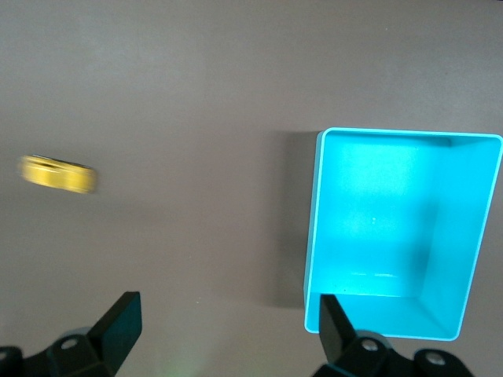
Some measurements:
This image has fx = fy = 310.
Measured from the fingertips, the teal bin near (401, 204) is 44.6 cm away.
